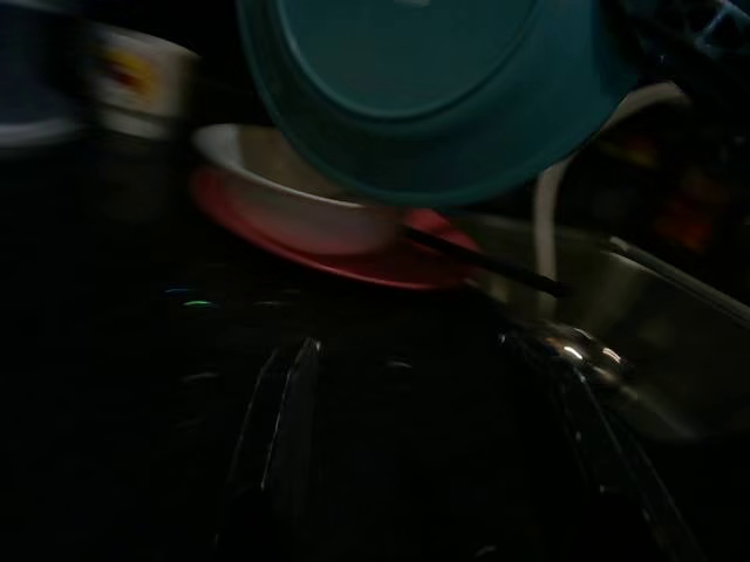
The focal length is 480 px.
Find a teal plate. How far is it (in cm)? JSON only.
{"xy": [420, 102], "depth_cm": 19.3}
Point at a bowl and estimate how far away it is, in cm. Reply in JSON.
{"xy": [298, 207], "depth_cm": 26.6}
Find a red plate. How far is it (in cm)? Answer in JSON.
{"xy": [434, 272], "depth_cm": 33.3}
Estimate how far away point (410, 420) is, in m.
0.207
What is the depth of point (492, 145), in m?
0.194
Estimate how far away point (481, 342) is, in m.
0.289
